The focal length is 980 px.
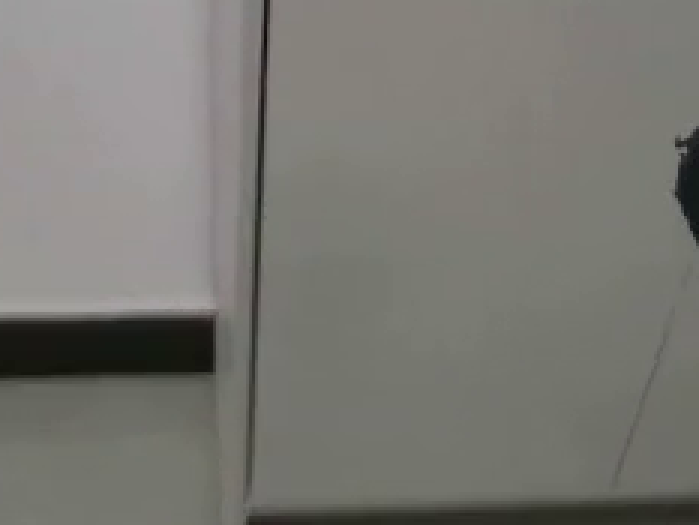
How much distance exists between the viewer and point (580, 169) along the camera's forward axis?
0.58m

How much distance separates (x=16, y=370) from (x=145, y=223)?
205 millimetres

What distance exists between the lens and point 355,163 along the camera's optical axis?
543 mm

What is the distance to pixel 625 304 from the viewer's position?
652 millimetres

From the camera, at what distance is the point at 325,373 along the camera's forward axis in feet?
2.09

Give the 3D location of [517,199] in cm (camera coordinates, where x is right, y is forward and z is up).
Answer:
(9.5, 58.3, 3.8)

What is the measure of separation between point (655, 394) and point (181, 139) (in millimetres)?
424

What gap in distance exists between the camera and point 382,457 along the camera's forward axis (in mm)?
699

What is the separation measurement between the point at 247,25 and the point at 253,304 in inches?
7.23

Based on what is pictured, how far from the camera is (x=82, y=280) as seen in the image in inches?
35.27

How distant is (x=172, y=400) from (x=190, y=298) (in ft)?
0.33

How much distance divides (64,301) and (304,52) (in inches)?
19.72

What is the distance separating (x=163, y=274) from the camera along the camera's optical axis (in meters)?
0.91

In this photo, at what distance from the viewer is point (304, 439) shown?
0.67 m

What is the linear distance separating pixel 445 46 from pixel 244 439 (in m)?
0.30

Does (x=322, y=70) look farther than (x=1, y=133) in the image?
No

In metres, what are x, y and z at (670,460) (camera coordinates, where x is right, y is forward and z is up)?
(0.234, 0.766, -0.145)

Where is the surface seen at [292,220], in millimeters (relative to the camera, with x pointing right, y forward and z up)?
(-35, 558, 25)

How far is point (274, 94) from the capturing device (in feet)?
1.66

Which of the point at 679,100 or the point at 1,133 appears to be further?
the point at 1,133
